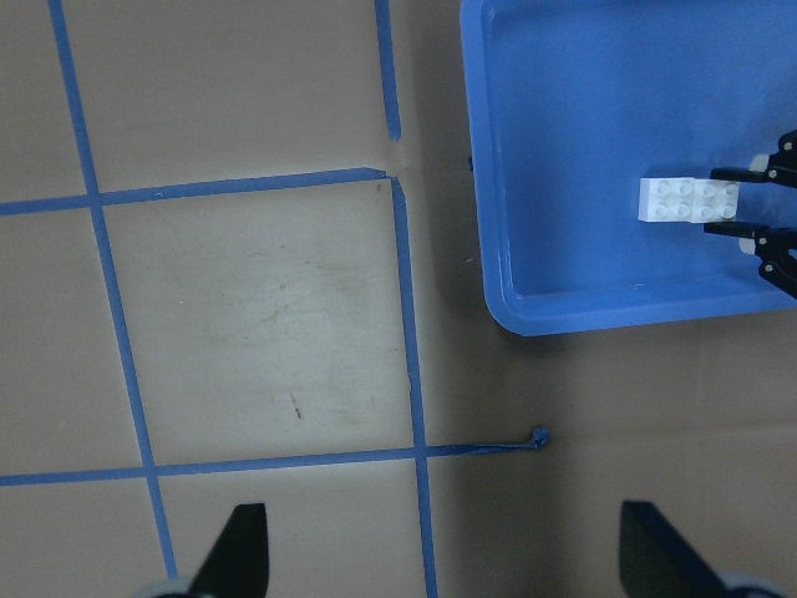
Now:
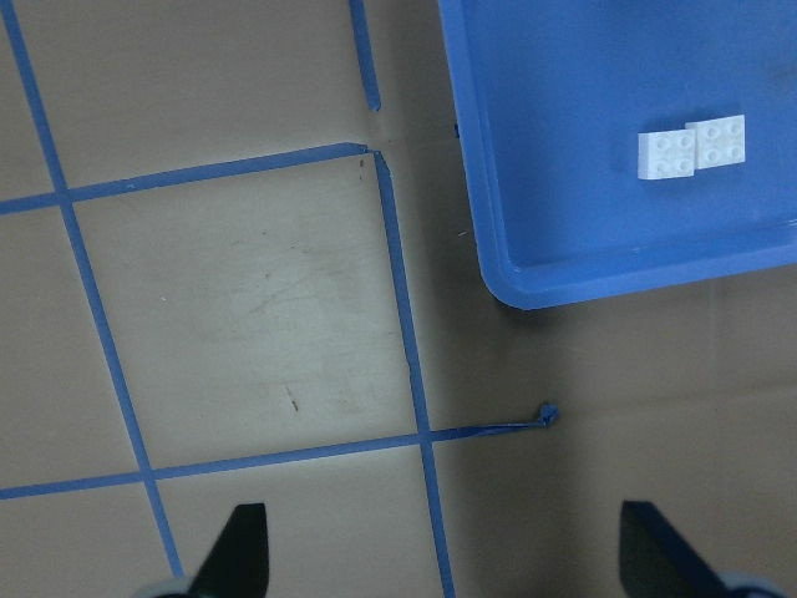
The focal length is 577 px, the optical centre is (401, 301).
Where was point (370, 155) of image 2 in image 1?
[387, 180]
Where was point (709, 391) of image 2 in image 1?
[694, 425]
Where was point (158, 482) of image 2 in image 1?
[160, 479]
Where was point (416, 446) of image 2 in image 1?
[411, 460]
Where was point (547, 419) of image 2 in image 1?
[538, 442]
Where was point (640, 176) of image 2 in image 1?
[640, 217]
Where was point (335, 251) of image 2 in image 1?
[348, 268]
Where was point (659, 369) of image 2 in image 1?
[648, 401]
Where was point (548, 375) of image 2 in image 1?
[542, 400]
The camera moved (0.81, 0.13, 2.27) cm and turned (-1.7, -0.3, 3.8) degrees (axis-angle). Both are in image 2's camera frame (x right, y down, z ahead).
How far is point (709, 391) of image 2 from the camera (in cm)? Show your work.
Same point in image 1: (694, 425)
Lens distortion: small
With the camera's turn undone = (694, 425) rotated by (1.7, 0.3, -3.8) degrees = (703, 388)
Disparity in x = 703 - 709 = -6 px, too small to triangulate
Depth ≈ 46.9 cm
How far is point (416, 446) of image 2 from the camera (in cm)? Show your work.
Same point in image 1: (411, 460)
Lens distortion: small
With the camera's turn undone = (411, 460) rotated by (1.7, 0.3, -3.8) degrees = (424, 441)
Disparity in x = 424 - 416 = 8 px, too small to triangulate
Depth ≈ 48.4 cm
